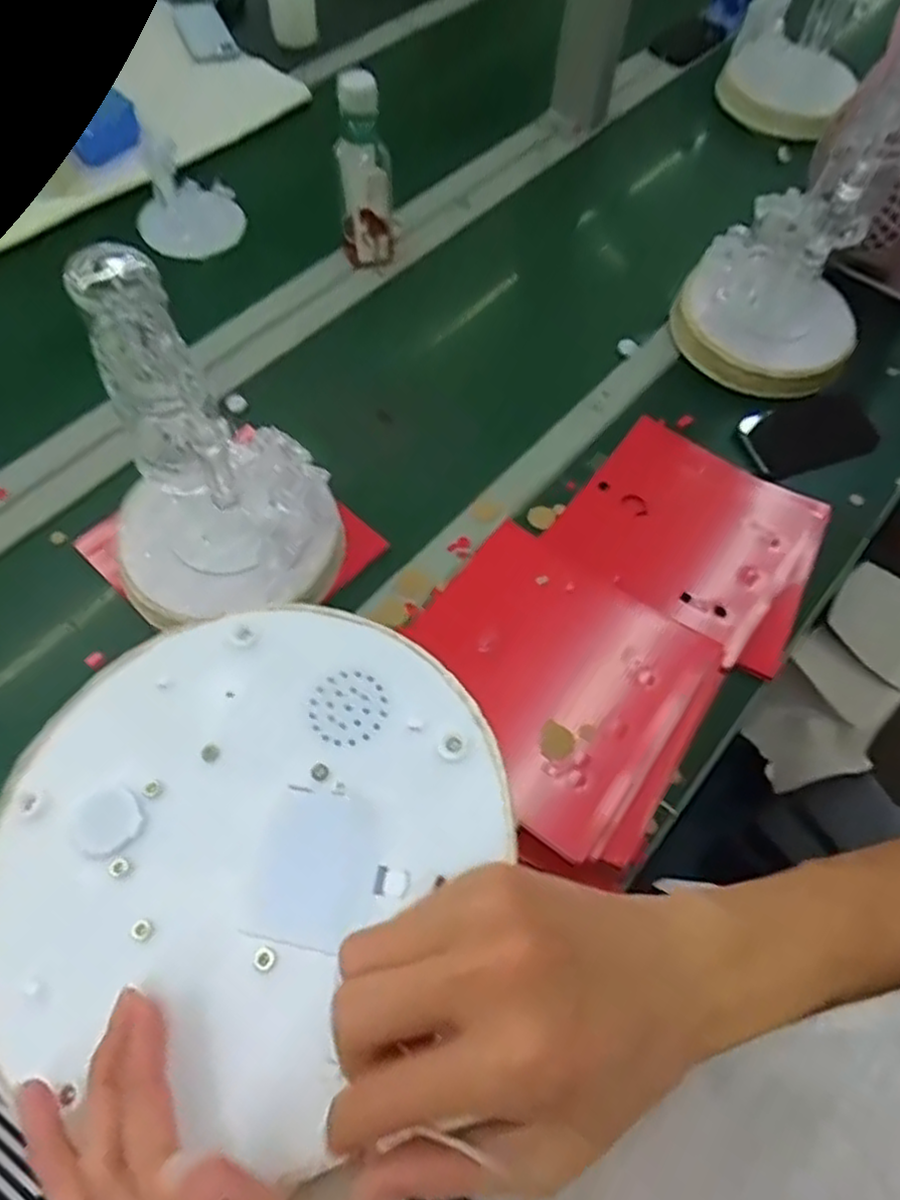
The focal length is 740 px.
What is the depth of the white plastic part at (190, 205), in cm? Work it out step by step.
Edge pixels: (167, 138), (167, 257)
Real span ≈ 15.5 cm
Span in pixels = 257 - 138 = 119 px
Distance from the camera = focal length × real span / span in pixels = 740 × 15.5 / 119 = 96.4 cm
